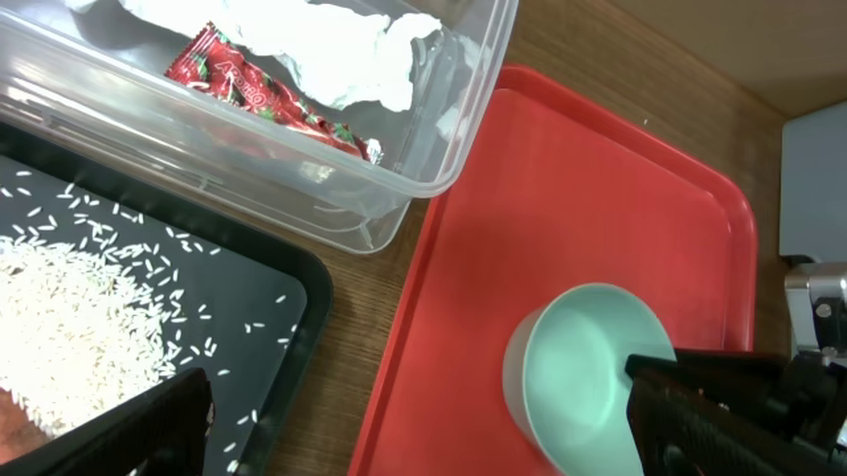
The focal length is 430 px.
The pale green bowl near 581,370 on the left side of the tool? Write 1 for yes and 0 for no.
0
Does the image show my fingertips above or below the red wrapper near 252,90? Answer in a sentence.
The fingertips appear below the red wrapper near 252,90 in the image.
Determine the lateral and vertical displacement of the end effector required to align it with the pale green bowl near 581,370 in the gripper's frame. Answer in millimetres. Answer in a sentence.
The gripper should go 111 mm to the right and 145 mm down.
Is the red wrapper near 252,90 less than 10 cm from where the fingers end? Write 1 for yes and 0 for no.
0
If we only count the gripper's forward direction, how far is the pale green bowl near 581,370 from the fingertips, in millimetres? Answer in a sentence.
The axial distance from the jaws to the pale green bowl near 581,370 is 161 mm.
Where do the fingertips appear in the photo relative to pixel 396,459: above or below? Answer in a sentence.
In the photo, the fingertips are above pixel 396,459.
